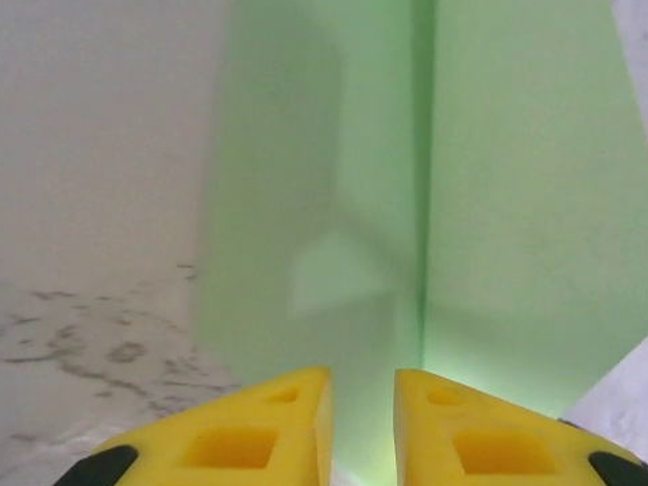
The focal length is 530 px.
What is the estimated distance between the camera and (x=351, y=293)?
0.125 meters

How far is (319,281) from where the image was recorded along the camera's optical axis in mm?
116

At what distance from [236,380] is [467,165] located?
6.6 cm

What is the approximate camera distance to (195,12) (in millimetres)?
81

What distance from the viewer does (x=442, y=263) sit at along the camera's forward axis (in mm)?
130

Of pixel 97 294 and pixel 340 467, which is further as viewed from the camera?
pixel 340 467

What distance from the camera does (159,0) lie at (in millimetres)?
78

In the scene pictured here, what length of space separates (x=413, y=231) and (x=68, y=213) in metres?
0.081

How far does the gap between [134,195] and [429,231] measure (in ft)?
0.243

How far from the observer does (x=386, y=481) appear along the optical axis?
6.37 inches

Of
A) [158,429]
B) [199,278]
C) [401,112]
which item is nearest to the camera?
[158,429]

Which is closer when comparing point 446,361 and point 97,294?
point 97,294

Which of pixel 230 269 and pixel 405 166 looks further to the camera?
pixel 405 166

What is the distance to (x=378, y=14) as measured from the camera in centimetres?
10.4

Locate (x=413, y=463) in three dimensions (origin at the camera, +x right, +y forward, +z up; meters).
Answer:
(0.011, 0.063, -0.026)

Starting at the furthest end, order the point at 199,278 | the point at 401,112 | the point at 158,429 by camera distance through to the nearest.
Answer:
the point at 401,112 > the point at 199,278 > the point at 158,429

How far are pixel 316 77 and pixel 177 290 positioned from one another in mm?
47

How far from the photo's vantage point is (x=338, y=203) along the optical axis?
0.371 ft

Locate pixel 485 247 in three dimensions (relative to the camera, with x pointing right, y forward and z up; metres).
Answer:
(0.036, 0.115, -0.001)

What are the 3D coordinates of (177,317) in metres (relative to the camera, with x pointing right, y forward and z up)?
(-0.026, 0.096, -0.013)

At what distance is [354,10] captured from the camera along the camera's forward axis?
0.329ft

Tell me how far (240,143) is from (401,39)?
1.72 inches

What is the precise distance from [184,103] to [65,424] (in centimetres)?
5.5
